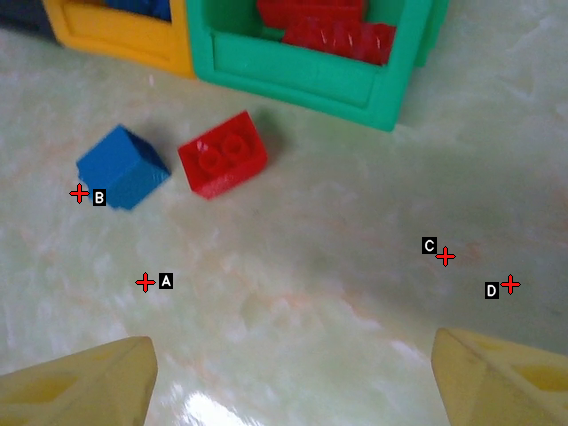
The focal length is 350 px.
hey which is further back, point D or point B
point B
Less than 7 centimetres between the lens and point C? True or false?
False.
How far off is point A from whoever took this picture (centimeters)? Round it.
22
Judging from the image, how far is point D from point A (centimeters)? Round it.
20
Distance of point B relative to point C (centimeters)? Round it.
24
